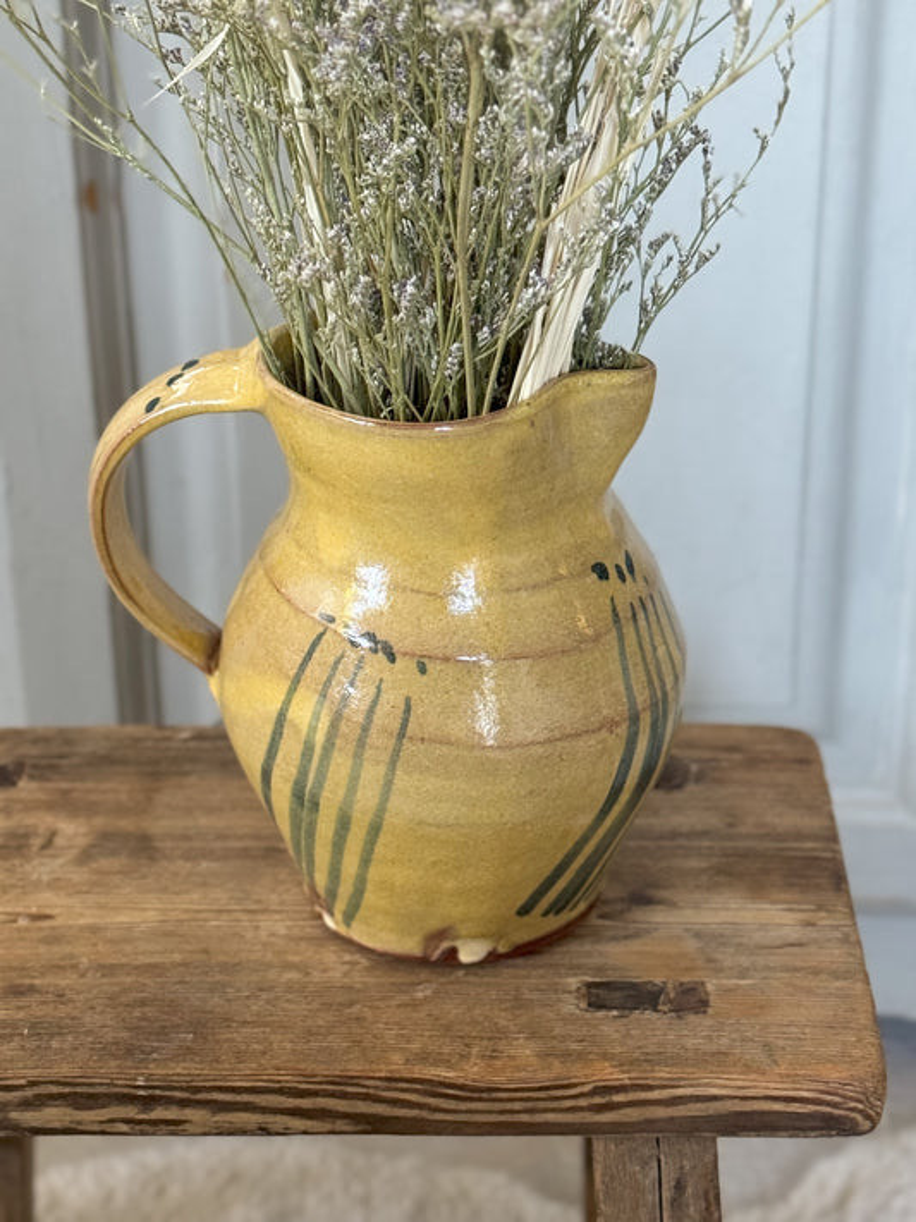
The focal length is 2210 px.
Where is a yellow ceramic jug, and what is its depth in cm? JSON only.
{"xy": [432, 648], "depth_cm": 82.5}
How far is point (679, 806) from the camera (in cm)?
101.7
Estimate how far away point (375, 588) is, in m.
0.834
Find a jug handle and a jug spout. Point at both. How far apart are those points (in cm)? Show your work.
Jug handle: at (110, 504), depth ≈ 92.0 cm
Jug spout: at (598, 416), depth ≈ 82.6 cm
Difference across the image ≈ 19.9 cm
Depth difference = 92.0 − 82.6 = 9.4 cm
Straight-line distance = √(difference across the image² + depth difference²) = √(19.9² + 9.4²) = 22.0 cm
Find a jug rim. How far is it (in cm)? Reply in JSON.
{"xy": [458, 423], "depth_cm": 79.6}
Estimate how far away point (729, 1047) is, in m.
0.850
